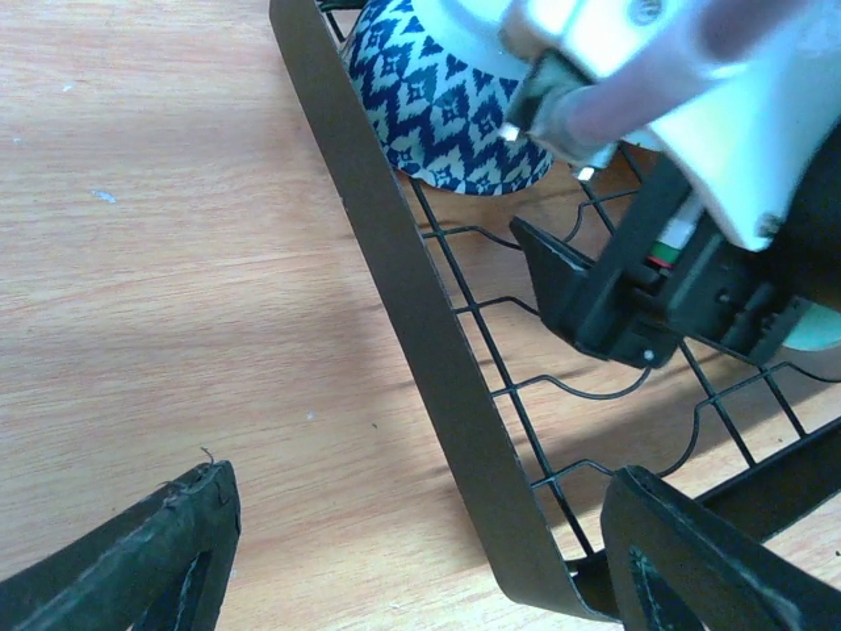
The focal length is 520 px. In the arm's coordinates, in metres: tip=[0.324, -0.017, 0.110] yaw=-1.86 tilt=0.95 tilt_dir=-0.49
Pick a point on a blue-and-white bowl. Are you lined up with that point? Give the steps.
Blue-and-white bowl: pixel (447, 112)
Going straight down, the gripper lands at: (341, 531)
Gap right in the picture ≈ 0.019 m
Gap up in the picture ≈ 0.149 m
Picture right, in the arm's axes = (cos(yaw), sin(yaw)) = (cos(-1.86), sin(-1.86)) = (-0.285, -0.958)
Picture up, in the arm's axes = (-sin(yaw), cos(yaw)) = (0.958, -0.285)
Move = gap right × picture right + gap up × picture up = 0.019 × (-0.285, -0.958) + 0.149 × (0.958, -0.285) = (0.137, -0.061) m
Target = tip + move = (0.324, -0.017) + (0.137, -0.061) = (0.461, -0.078) m
Distance to move = √(0.137² + (-0.061)²) = 0.150 m
Lined up (within 0.02 m)? 0.150 ≥ 0.02, so no
